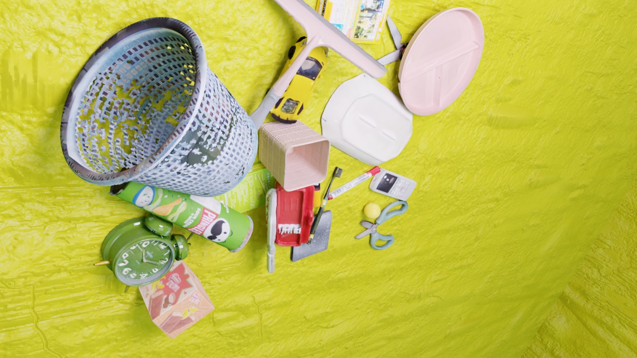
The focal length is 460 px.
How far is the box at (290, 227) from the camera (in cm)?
89.4
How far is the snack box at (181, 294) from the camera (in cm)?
85.6
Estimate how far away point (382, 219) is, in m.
1.173
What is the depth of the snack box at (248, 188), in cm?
85.7
